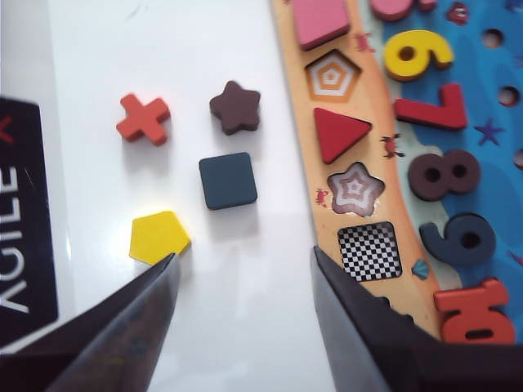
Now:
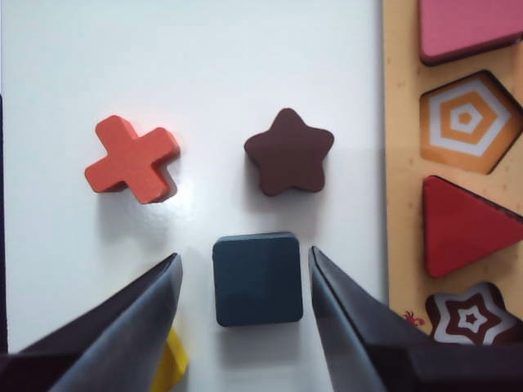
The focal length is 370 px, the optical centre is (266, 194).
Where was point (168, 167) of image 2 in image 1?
[165, 123]
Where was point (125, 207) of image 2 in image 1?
[140, 150]
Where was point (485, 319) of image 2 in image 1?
[361, 185]
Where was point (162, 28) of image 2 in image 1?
[152, 45]
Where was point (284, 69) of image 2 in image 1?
[228, 62]
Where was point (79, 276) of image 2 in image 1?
[114, 198]
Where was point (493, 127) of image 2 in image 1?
[346, 79]
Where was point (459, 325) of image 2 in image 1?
[349, 192]
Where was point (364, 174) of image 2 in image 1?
[282, 115]
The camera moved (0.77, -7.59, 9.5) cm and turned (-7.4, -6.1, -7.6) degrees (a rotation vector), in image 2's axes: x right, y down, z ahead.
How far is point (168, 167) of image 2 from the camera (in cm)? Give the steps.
Same point in image 1: (165, 123)
Lens distortion: small
Corrected for the turn = (165, 123) rotated by (7.4, 6.1, 7.6) degrees = (217, 64)
Parallax in y = 64 − 167 = -103 px
Pixels from centre = 64 − 194 = -130 px
Depth = (focal length × move down − pixels from centre × move ahead) / parallax = (370 × (-7.59) − (-130) × 9.5) / (-103) = (-2808.3 − (-1235)) / (-103) = -1573.3 / (-103) = 15.3 cm
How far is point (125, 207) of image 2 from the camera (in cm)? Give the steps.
Same point in image 1: (140, 150)
Lens distortion: small
Corrected for the turn = (140, 150) rotated by (7.4, 6.1, 7.6) degrees = (190, 89)
Parallax in y = 89 − 207 = -118 px
Pixels from centre = 89 − 194 = -105 px
Depth = (focal length × move down − pixels from centre × move ahead) / parallax = (370 × (-7.59) − (-105) × 9.5) / (-118) = (-2808.3 − (-997.5)) / (-118) = -1810.8 / (-118) = 15.3 cm
